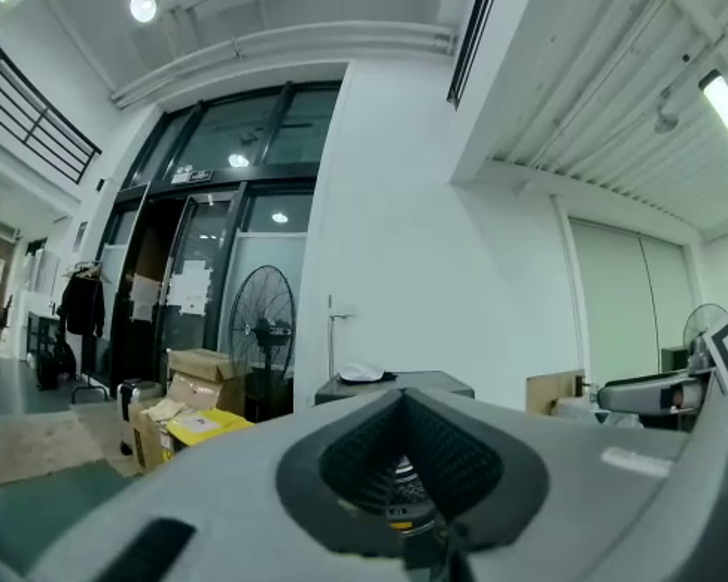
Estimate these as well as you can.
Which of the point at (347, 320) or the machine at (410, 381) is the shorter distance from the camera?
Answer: the machine at (410, 381)
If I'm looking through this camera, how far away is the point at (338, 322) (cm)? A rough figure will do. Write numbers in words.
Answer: one hundred fifty-eight centimetres
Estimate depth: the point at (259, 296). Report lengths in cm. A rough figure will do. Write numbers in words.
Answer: one hundred ninety-one centimetres
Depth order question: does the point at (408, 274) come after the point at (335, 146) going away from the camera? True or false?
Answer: false
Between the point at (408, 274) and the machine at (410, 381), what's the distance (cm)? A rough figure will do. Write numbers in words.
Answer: eighty-four centimetres
